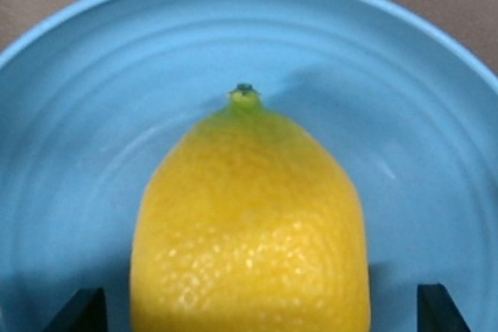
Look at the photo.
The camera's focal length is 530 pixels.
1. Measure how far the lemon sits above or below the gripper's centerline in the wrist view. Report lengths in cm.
up: 3.1
